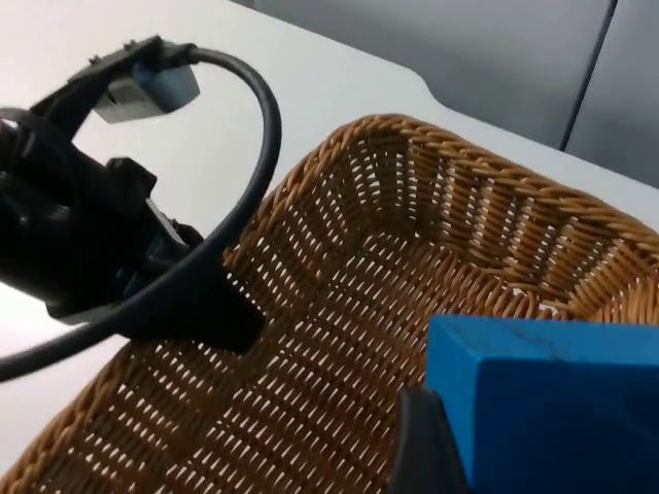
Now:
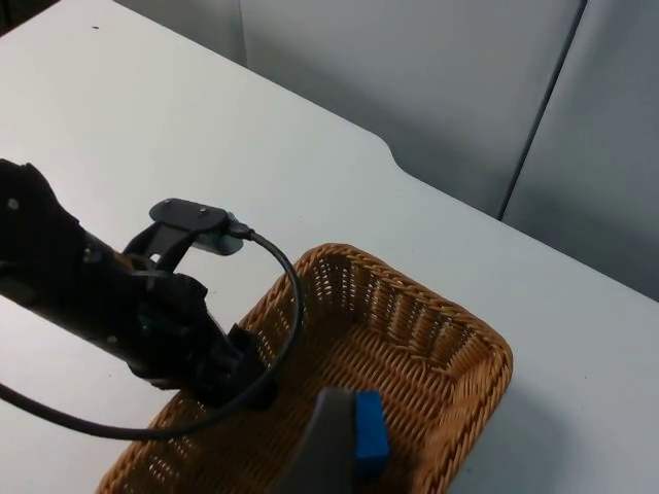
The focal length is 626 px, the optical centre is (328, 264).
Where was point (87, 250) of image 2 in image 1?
moved
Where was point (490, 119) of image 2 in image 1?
[546, 28]
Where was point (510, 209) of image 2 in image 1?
[573, 143]
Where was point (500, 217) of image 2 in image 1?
[563, 149]
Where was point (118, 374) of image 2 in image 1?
hidden
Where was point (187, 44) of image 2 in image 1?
out of view
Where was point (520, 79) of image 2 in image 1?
out of view
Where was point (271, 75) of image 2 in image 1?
[282, 13]
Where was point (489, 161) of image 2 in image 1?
[546, 82]
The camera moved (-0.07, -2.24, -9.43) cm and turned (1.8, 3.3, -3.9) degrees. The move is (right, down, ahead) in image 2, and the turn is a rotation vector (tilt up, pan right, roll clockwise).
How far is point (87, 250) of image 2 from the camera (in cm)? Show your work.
Same point in image 1: it moved, so can't triangulate
Depth ≈ 34.3 cm
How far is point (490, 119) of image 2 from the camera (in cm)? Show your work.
Same point in image 1: (546, 28)
Lens distortion: small
With the camera's turn undone = (546, 28) rotated by (-1.8, -3.3, 3.9) degrees = (519, 68)
Shift in y = 68 - 119 = -51 px
Pixels from centre = 68 - 264 = -196 px
Depth = (focal length * move down - pixels from centre * move ahead) / shift = (626 * (-2.24) - (-196) * (-9.43)) / (-51) = (-1402.24 - 1848.28) / (-51) = -3250.52 / (-51) = 63.7 cm
